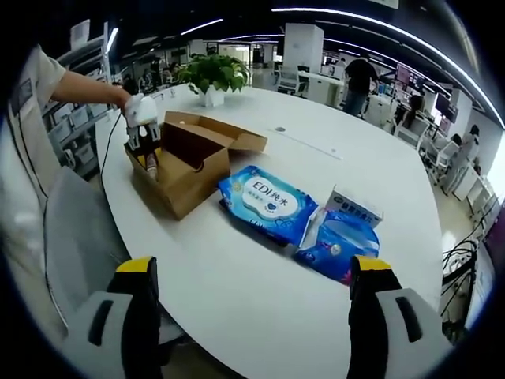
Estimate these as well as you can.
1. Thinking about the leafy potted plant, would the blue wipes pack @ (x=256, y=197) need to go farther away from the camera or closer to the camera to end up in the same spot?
Farther.
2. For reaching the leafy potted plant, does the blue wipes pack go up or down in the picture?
Up.
